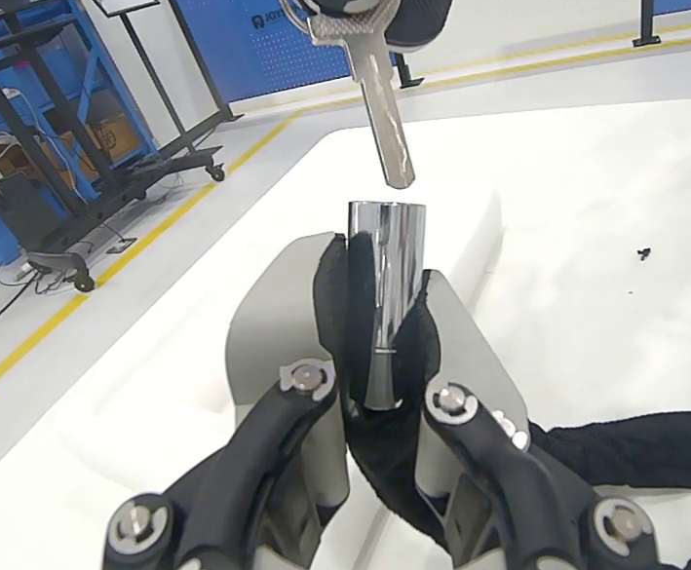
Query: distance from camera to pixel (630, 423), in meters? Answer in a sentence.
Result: Along the camera's viewing axis, pixel (630, 423) is 0.208 meters out.
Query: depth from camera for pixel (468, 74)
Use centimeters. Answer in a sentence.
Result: The z-distance from the camera to pixel (468, 74) is 293.6 centimeters.
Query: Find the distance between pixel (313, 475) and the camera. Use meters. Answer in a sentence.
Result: The distance from the camera to pixel (313, 475) is 0.084 meters.
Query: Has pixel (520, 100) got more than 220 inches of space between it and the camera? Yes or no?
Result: no
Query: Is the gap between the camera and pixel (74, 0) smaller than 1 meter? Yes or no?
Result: no
